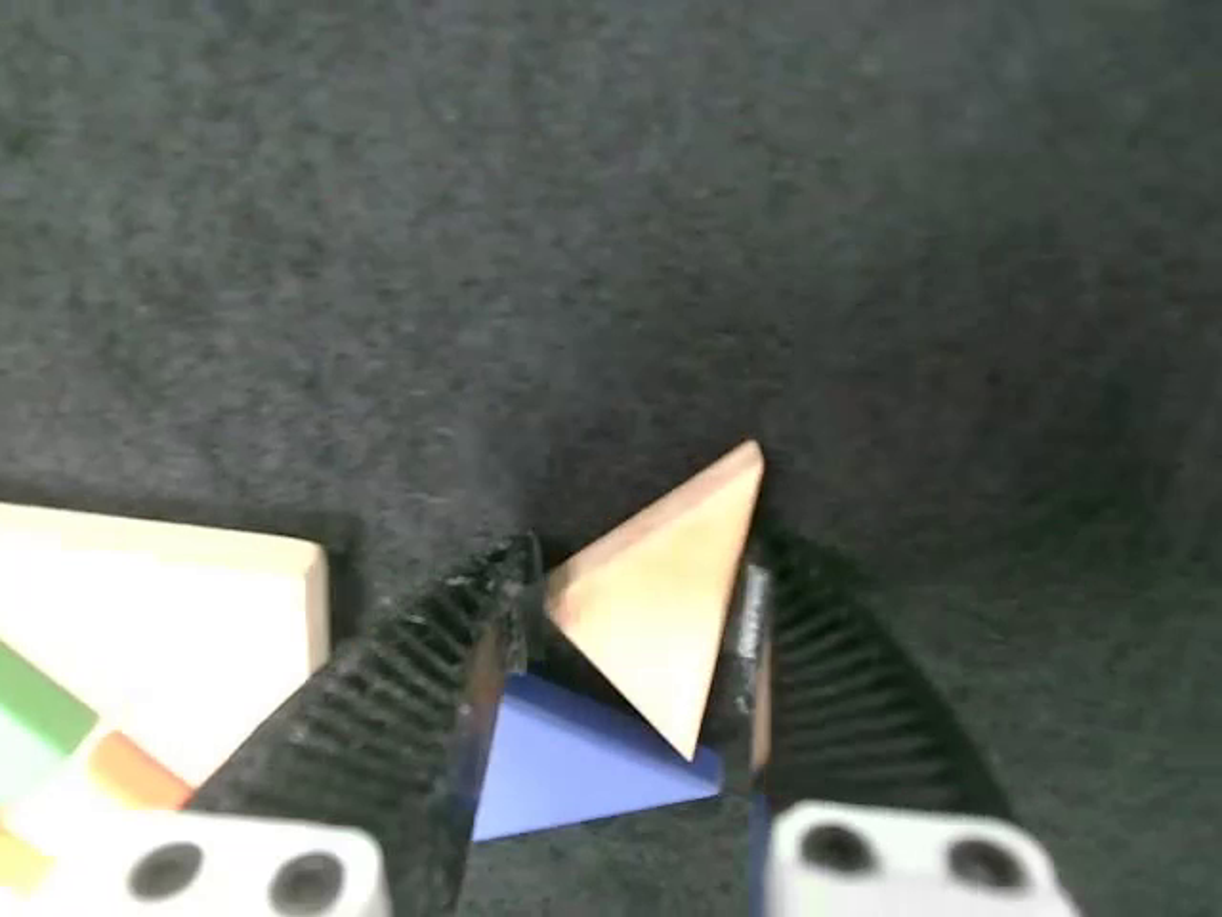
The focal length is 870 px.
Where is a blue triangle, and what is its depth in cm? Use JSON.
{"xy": [575, 763], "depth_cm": 12.7}
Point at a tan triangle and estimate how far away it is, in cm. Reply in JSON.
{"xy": [659, 602], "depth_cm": 11.4}
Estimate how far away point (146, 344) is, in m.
0.11
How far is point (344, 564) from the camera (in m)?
0.12
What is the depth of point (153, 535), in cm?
11.9
